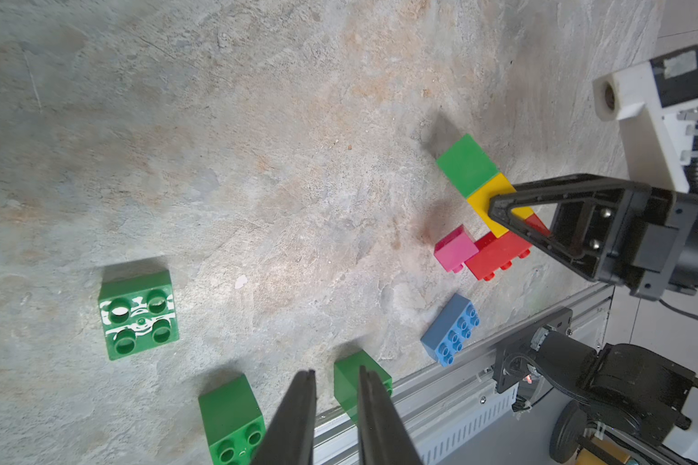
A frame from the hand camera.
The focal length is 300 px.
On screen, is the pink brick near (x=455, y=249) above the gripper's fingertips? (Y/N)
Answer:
Y.
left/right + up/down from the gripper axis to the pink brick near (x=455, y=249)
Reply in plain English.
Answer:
The sideways and vertical offset from the gripper's axis to the pink brick near (x=455, y=249) is 10.2 centimeters right and 5.9 centimeters down.
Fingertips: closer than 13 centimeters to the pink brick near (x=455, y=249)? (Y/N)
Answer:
N
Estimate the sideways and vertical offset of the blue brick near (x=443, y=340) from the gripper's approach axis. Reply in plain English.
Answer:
It's 10.6 centimeters right and 16.0 centimeters down in the gripper's frame.
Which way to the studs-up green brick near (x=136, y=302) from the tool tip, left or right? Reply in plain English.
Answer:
The studs-up green brick near (x=136, y=302)? left.
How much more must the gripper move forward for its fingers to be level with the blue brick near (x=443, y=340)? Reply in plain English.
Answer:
Estimated 15.5 centimeters.
